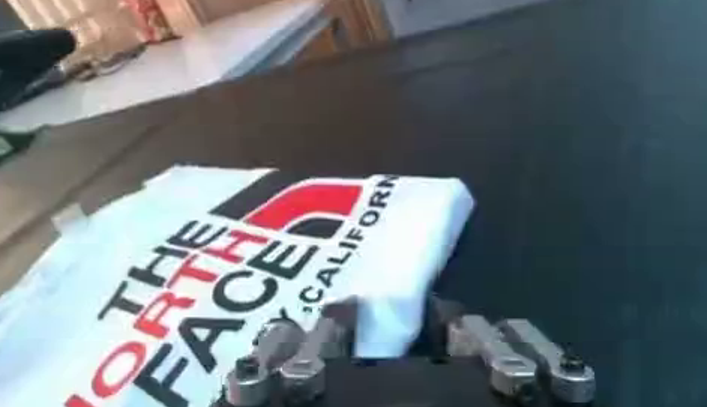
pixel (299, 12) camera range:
99.6 centimeters
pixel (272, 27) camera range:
95.0 centimeters
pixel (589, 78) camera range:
33.9 centimeters
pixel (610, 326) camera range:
18.4 centimeters
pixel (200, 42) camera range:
115.9 centimeters
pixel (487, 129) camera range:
33.8 centimeters
